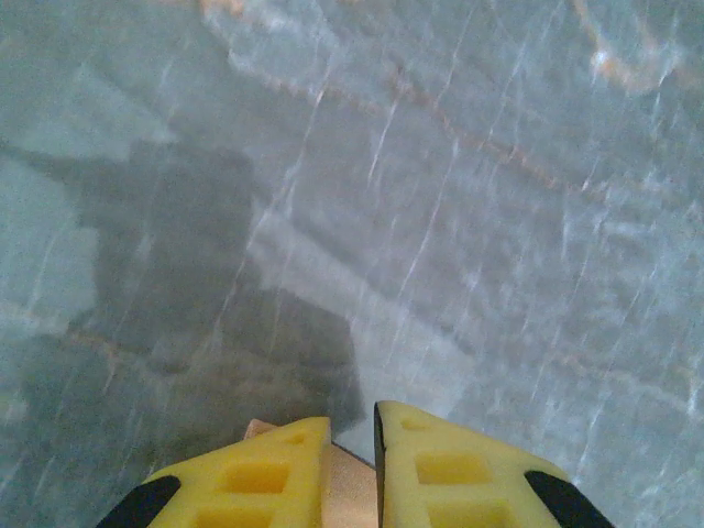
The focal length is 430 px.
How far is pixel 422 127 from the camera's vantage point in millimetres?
95

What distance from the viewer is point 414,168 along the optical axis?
0.096 metres

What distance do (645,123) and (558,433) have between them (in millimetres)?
91

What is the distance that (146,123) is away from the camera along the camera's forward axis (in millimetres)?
76

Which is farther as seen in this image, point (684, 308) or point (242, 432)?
point (684, 308)

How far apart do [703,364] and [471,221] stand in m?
0.109

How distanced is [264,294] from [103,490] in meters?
0.048

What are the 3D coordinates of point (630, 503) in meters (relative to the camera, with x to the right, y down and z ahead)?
(0.094, 0.078, 0.141)

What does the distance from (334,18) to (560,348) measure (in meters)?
0.101

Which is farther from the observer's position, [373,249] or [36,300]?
[373,249]

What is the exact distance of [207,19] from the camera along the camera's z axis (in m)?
0.077

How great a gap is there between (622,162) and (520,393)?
70 millimetres

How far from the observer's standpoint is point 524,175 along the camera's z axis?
0.107 meters

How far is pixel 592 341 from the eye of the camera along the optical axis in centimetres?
12.4

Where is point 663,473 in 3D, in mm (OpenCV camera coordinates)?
(108, 71, 146)

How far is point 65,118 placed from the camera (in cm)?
7.2

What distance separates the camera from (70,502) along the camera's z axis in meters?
0.080

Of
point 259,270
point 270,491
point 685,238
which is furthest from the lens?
point 685,238

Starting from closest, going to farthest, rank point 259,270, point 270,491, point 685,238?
point 270,491
point 259,270
point 685,238

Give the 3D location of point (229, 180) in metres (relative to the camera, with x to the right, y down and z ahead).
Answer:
(-0.022, -0.016, 0.082)

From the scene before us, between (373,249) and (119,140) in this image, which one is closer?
(119,140)

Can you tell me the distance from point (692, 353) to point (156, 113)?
17.2 centimetres

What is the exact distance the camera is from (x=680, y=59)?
12.1cm
